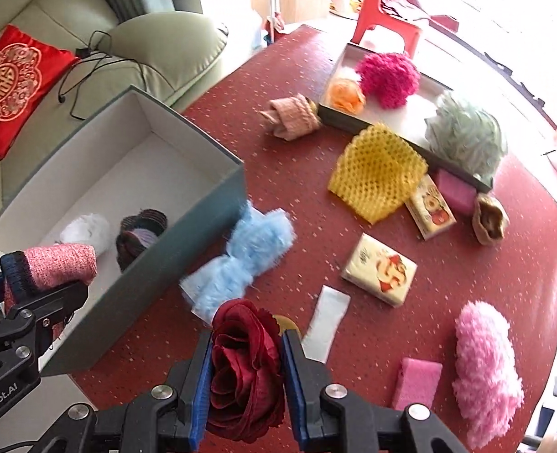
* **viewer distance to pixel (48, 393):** 0.632 meters.
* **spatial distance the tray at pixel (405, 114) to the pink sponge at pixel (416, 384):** 0.387 meters.
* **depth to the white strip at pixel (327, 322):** 0.283 meters.
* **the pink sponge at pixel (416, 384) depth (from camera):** 0.240 meters.
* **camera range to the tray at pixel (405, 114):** 0.402 meters.
